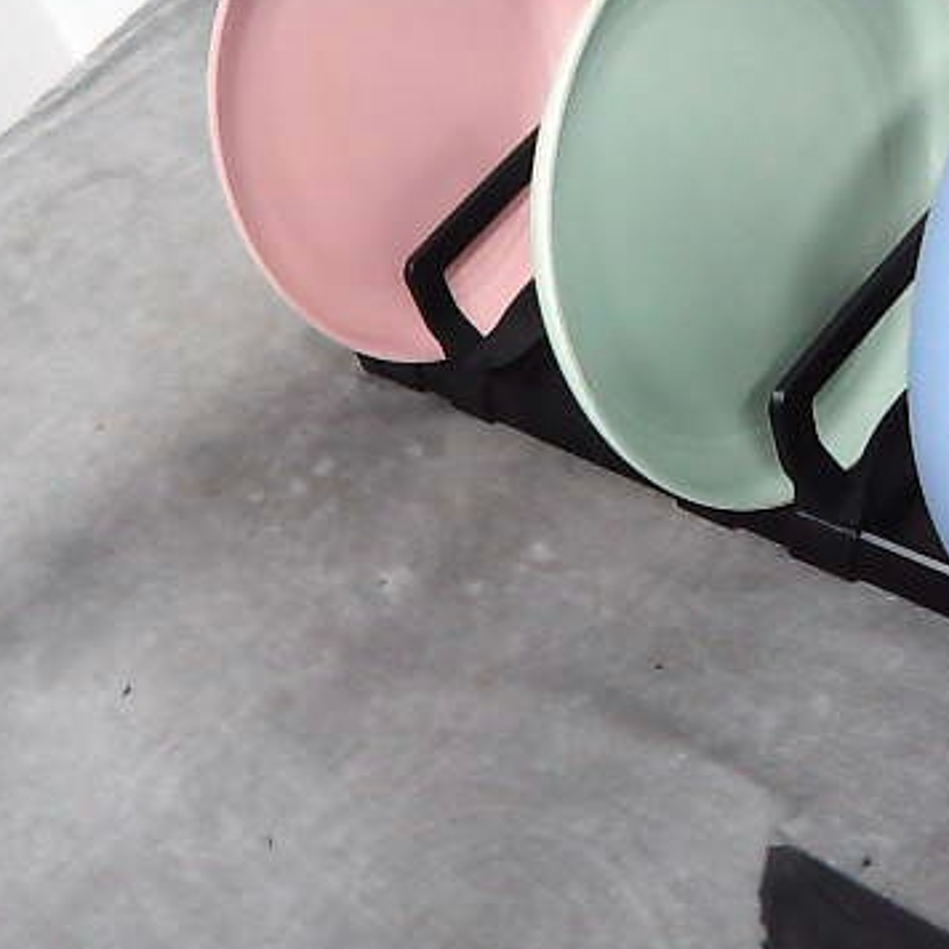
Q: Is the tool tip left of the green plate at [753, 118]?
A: yes
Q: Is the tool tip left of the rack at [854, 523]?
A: yes
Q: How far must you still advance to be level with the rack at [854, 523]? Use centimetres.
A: approximately 28.4 centimetres
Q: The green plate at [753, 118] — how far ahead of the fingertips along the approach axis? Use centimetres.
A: approximately 33.4 centimetres
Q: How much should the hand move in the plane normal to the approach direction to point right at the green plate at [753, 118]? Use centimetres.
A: right: 14.3 centimetres and up: 7.7 centimetres
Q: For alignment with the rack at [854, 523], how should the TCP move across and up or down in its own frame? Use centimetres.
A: right: 17.7 centimetres and down: 5.0 centimetres
